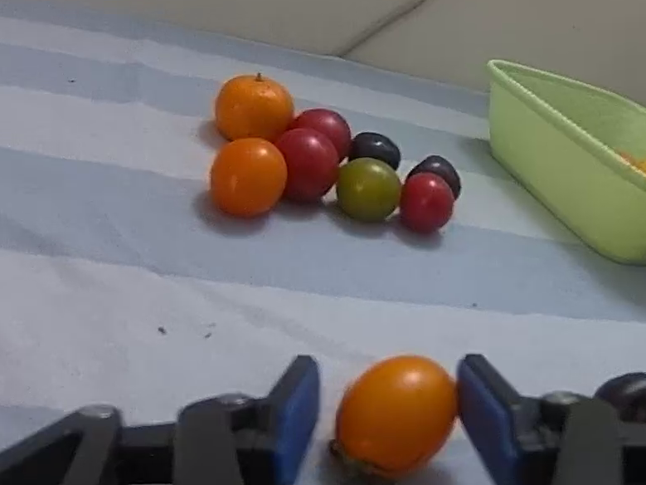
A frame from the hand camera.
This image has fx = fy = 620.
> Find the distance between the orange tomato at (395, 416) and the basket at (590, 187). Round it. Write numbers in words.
twenty-one centimetres
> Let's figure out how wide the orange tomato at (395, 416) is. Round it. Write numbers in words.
three centimetres
